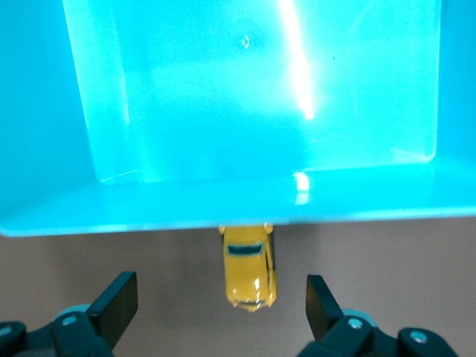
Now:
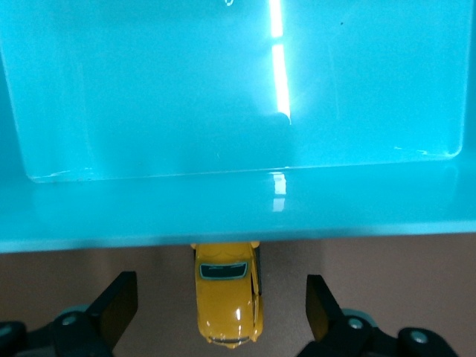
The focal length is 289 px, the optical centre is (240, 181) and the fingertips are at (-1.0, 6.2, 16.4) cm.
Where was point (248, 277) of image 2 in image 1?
[263, 254]
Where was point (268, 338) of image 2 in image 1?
[282, 305]
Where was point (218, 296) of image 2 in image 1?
[241, 269]
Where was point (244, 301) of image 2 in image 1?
[261, 273]
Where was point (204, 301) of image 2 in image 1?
[231, 274]
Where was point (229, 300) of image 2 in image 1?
[249, 273]
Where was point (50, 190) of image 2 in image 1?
[116, 190]
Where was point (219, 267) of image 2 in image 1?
[241, 247]
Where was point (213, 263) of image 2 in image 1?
[237, 244]
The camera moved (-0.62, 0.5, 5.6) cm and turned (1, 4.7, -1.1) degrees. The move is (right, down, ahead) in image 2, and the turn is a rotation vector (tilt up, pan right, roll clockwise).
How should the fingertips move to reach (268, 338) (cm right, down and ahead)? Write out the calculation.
Match in image 1: (282, 305)
Lens distortion: small
Corrected for the turn = (282, 305) rotated by (-1, -4.7, 1.1) degrees = (256, 311)
Disparity in y = 311 − 338 = -27 px
Pixels from centre = 311 − 181 = 130 px
Depth = (focal length × move down − pixels from centre × move ahead) ÷ disparity = (289 × 0.5 − 130 × 5.6) ÷ (-27) = (144.5 − 728) ÷ (-27) = -583.5 ÷ (-27) = 21.6 cm
Right of the camera = (x − centre x) × depth ÷ focal length = (268 − 240) × 21.6 ÷ 289 = 2.1 cm
Down from the camera = (y − centre y) × depth ÷ focal length = (338 − 181) × 21.6 ÷ 289 = 11.7 cm
From the fingertips = (right, down, depth) − fingertips = (2.1, 11.7, 21.6) − (-1.0, 6.2, 16.4) = (3.1, 5.5, 5.2) cm
Between the fingers? no
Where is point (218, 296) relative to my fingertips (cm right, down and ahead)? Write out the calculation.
Match in image 1: (241, 269)
Lens distortion: small
Corrected for the turn = (241, 269) rotated by (-1, -4.7, 1.1) degrees = (215, 275)
Disparity in y = 275 − 296 = -21 px
Pixels from centre = 275 − 181 = 94 px
Depth = (focal length × move down − pixels from centre × move ahead) ÷ disparity = (289 × 0.5 − 94 × 5.6) ÷ (-21) = (144.5 − 526.4) ÷ (-21) = -381.9 ÷ (-21) = 18.2 cm
Right of the camera = (x − centre x) × depth ÷ focal length = (218 − 240) × 18.2 ÷ 289 = -1.4 cm
Down from the camera = (y − centre y) × depth ÷ focal length = (296 − 181) × 18.2 ÷ 289 = 7.2 cm
From the fingertips = (right, down, depth) − fingertips = (-1.4, 7.2, 18.2) − (-1.0, 6.2, 16.4) = (-0.4, 1.0, 1.8) cm
Between the fingers? no
